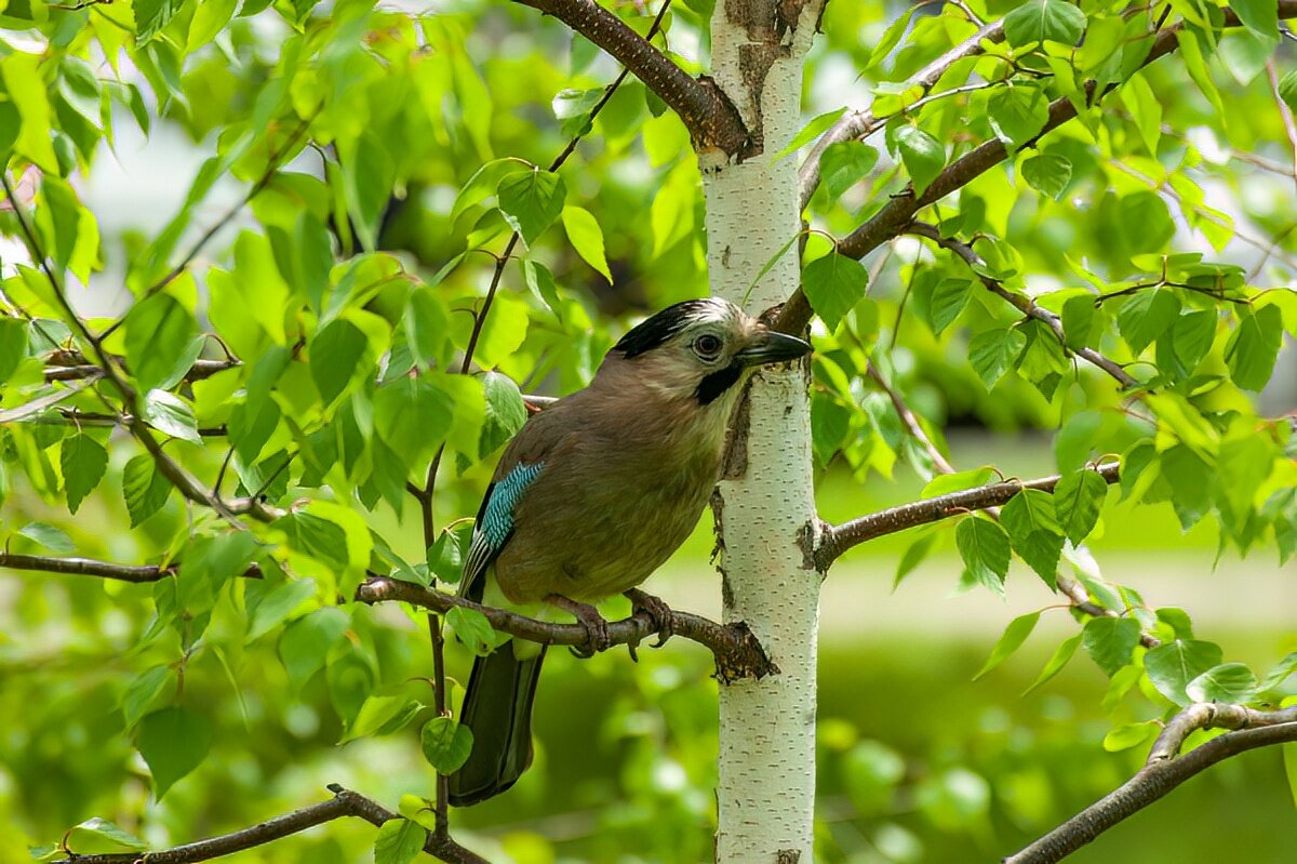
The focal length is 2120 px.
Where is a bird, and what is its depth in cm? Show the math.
Location: (599, 504)
Edge pixels: (448, 799), (720, 301)
Apparent span = √((720 − 448)² + (799 − 301)²) = 567 px
Real span ≈ 30.0 cm
Distance = focal length × real span / apparent span = 2120 × 30.0 / 567 = 112.2 cm
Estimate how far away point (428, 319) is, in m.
0.758
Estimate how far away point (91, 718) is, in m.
1.376
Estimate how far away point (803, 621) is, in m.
1.011
